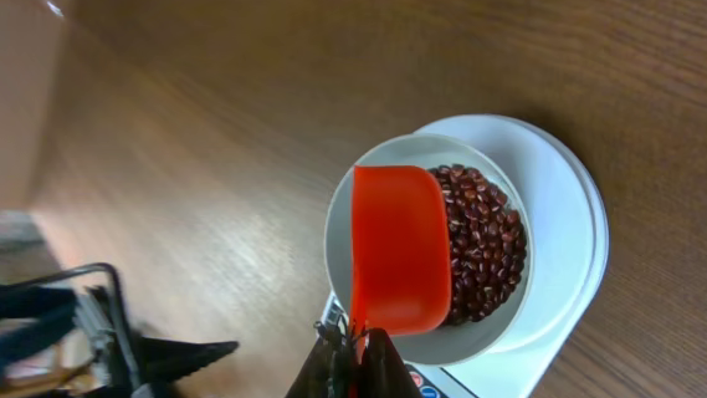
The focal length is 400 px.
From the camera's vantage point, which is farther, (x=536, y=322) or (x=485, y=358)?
(x=485, y=358)

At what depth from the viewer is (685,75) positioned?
0.213 m

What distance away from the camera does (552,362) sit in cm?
24.7

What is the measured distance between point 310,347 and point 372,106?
8.64 inches

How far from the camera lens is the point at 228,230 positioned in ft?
1.432

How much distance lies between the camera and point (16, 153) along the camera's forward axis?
0.778m

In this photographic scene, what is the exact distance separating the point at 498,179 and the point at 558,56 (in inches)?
3.92

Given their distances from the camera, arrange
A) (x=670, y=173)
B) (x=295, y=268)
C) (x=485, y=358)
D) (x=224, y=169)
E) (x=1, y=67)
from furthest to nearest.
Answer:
1. (x=1, y=67)
2. (x=224, y=169)
3. (x=295, y=268)
4. (x=485, y=358)
5. (x=670, y=173)

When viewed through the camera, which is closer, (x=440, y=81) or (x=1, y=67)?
(x=440, y=81)

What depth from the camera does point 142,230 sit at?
54.5 centimetres

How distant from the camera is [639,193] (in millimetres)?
224

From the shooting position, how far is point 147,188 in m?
0.540

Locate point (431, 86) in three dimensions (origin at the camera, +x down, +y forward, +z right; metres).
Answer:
(-0.085, 0.302, 0.059)

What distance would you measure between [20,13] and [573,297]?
90.5 centimetres

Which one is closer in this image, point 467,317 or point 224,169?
point 467,317

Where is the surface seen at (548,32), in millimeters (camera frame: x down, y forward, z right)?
(-107, 255, 126)

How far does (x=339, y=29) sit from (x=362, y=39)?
1.14 inches

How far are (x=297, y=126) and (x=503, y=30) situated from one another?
0.196 metres

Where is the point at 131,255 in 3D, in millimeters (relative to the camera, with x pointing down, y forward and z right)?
(78, 558, -306)

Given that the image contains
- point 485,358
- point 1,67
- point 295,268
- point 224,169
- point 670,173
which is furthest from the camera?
point 1,67

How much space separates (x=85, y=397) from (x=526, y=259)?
0.245m

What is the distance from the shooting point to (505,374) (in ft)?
0.794

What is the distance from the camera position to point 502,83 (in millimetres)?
271
